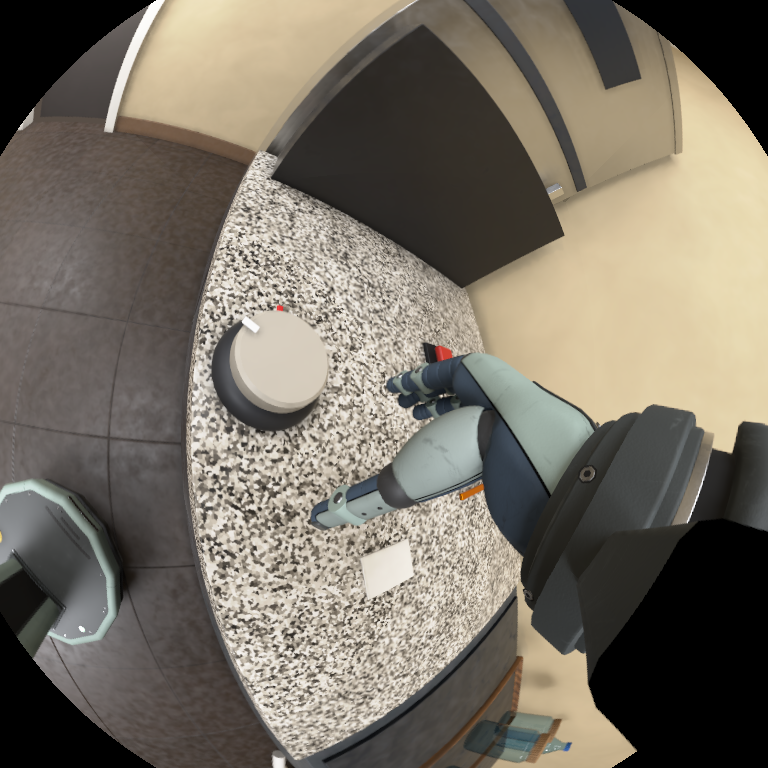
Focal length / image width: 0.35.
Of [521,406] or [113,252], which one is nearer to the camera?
[521,406]

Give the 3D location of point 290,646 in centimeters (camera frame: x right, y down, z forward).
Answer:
(-10.1, 28.2, 17.8)

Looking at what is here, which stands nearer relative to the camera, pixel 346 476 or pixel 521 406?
pixel 521 406

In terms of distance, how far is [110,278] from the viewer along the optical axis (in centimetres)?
67.6

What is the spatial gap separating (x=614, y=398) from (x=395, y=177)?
2.377 feet

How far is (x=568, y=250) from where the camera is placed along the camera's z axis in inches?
24.16

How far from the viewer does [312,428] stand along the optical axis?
0.986 feet

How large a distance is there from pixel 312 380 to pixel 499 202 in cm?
56.9

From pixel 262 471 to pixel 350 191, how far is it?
1.661 ft

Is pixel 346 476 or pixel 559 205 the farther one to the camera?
pixel 559 205

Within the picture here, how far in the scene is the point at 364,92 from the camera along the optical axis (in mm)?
234

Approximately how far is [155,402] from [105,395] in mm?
226

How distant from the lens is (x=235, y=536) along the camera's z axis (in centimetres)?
19.9

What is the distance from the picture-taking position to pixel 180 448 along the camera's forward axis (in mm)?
803

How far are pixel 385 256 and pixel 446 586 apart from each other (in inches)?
25.88

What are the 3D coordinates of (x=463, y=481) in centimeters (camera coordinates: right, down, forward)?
(2.5, 3.1, 7.8)

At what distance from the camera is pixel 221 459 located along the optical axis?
216mm

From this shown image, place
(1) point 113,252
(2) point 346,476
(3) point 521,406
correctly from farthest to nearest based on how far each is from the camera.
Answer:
(1) point 113,252, (2) point 346,476, (3) point 521,406

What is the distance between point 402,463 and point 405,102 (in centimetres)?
50.2

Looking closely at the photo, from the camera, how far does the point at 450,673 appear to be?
0.298 meters

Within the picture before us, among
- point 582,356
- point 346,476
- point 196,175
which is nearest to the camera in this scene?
point 346,476

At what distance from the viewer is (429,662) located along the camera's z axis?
10.89 inches

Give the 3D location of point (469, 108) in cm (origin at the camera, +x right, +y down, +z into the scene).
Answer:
(14.2, -45.9, 26.2)
